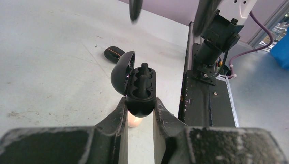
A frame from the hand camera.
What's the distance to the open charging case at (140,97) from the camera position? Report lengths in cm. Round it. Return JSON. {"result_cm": 11}
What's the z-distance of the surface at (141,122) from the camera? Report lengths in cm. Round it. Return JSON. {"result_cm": 28}
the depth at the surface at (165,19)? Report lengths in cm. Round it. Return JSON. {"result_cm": 65}
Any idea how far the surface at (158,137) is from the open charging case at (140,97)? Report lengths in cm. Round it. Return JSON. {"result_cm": 3}
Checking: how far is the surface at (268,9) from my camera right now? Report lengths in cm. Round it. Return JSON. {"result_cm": 60}
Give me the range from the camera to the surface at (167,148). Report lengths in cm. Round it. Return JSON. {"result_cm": 6}
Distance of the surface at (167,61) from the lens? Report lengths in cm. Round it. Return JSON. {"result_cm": 43}
